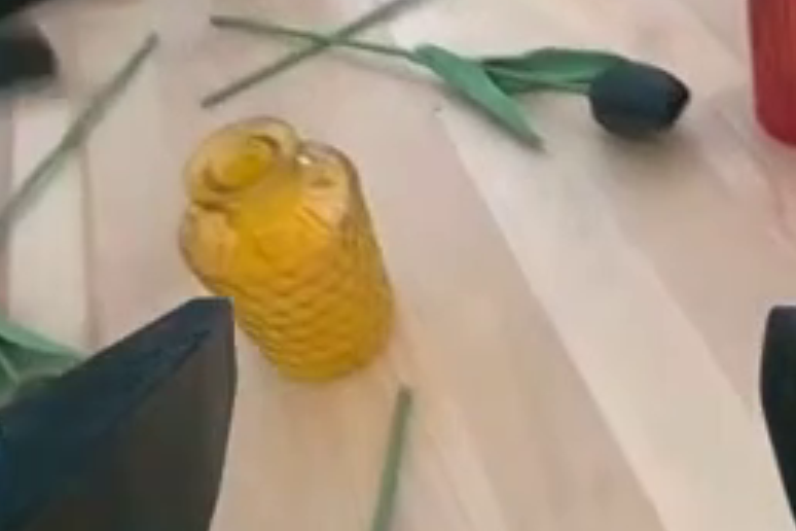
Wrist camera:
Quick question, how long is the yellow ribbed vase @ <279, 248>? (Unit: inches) 4.2
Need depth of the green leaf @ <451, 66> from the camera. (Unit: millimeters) 522
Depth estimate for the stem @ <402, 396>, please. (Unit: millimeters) 392
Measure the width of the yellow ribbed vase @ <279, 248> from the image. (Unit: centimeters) 6.5
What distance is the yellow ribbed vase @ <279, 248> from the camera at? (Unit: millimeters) 355
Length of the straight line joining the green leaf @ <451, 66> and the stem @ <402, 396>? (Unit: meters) 0.194
